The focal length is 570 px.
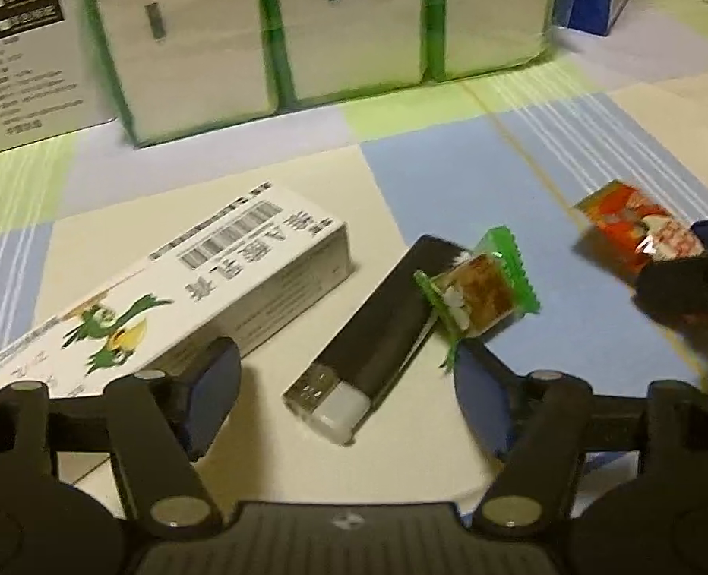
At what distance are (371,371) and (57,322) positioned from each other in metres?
0.096

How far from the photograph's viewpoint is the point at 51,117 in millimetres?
271

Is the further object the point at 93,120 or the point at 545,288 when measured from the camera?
the point at 93,120

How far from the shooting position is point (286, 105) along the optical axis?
0.278 meters

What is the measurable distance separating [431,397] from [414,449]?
0.059ft

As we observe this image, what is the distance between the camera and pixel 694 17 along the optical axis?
364 millimetres

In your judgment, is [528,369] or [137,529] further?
[528,369]

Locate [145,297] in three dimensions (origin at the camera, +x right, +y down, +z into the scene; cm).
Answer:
(-6.3, 0.4, 16.3)

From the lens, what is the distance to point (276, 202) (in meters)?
0.191

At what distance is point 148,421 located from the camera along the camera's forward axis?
0.085 meters

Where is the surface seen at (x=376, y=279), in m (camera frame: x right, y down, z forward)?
(0.008, -0.003, 0.201)

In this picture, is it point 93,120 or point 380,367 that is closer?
point 380,367

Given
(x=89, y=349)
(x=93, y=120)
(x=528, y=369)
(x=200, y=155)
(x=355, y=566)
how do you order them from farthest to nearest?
(x=93, y=120)
(x=200, y=155)
(x=528, y=369)
(x=89, y=349)
(x=355, y=566)

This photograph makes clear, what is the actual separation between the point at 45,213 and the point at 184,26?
0.109m

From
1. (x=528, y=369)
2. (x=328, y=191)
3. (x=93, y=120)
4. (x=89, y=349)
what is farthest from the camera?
(x=93, y=120)

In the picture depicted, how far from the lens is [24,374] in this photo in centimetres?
14.4

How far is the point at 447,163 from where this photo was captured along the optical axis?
0.245 m

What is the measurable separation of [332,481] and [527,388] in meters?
0.069

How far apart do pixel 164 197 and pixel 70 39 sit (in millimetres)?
106

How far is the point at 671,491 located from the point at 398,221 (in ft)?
0.558

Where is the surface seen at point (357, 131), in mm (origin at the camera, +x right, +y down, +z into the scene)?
(2, -75, 266)

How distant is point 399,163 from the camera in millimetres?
246

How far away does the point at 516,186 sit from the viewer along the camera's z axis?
0.231 metres
